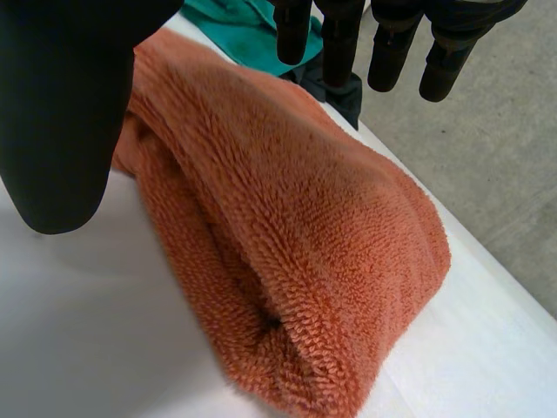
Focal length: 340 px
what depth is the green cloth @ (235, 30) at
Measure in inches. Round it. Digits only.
17
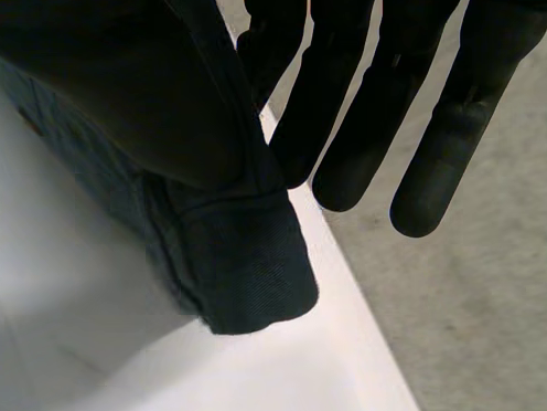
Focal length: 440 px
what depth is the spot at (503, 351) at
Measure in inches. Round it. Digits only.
25
